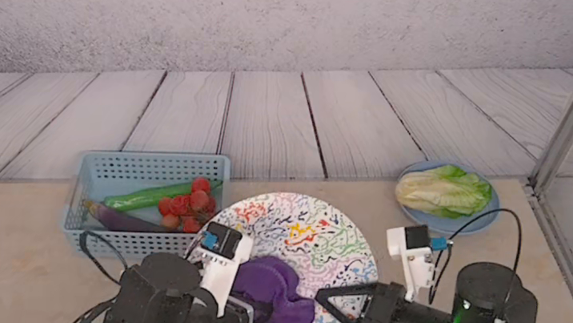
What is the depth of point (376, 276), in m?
0.69
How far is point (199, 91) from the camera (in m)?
1.11
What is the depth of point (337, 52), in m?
1.05
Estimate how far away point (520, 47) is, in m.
1.04
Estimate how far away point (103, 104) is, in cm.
112.1
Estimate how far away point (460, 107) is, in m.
1.15
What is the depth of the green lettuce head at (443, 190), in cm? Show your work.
True span ≈ 17.7 cm
Edge pixels: (397, 178), (489, 201)
Span in the image = √((489 − 397)² + (201 − 178)²) = 95 px
Focal length ≈ 600 px
Depth = focal length × true span / span in the image = 600 × 17.7 / 95 = 111.8 cm
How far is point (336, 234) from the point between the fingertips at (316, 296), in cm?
8.1
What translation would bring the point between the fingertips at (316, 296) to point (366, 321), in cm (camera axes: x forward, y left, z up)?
-8.2, -3.9, -1.7
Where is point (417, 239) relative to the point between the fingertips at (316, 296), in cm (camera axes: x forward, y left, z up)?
-3.1, -10.8, 6.7
